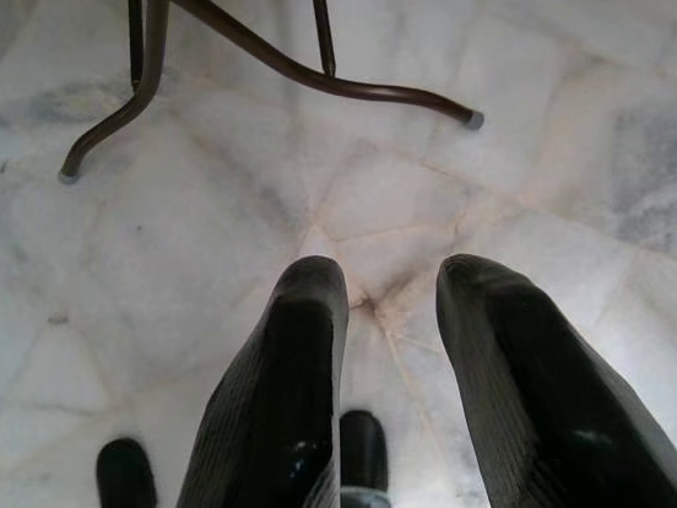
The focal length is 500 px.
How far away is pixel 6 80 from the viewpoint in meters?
0.865

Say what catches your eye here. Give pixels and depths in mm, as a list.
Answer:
- table legs (253, 52): 535 mm

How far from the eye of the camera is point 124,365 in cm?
71.0

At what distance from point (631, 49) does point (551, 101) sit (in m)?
0.164

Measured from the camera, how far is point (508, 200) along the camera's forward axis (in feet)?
2.299

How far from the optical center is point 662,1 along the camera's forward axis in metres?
0.797

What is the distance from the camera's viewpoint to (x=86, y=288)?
2.435 ft

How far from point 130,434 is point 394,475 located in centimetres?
36.6

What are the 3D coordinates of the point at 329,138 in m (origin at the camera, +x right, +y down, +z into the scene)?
(-0.014, -0.175, 0.749)

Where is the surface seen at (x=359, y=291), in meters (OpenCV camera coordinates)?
(0.029, 0.053, 0.696)

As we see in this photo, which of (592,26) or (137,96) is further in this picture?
(592,26)

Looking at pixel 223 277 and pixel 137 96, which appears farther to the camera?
pixel 223 277

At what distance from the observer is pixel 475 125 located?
2.373ft

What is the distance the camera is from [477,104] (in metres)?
0.739

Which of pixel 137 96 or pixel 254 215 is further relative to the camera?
pixel 254 215

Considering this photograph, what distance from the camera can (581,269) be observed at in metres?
0.674

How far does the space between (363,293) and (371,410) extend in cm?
15.6

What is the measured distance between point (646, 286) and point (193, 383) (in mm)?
633
